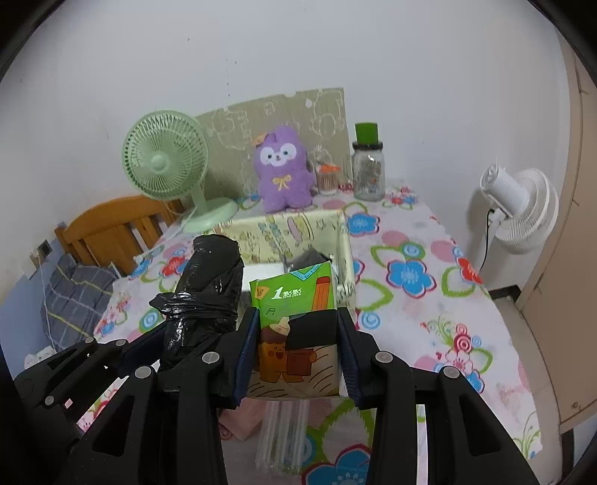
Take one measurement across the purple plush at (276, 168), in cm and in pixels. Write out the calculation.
Actual size ≈ 12.3 cm
Edge pixels: (256, 172), (306, 164)
Apparent size = √((306 - 256)² + (172 - 164)²) = 51 px
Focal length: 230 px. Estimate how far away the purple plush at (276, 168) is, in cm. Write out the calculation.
Depth = focal length · actual size / apparent size = 230 · 12.3 / 51 = 55.5 cm
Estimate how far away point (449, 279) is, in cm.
29.5
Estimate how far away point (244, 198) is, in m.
0.662
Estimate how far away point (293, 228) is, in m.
0.329
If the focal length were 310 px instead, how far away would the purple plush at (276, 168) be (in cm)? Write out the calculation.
Depth = focal length · actual size / apparent size = 310 · 12.3 / 51 = 74.8 cm
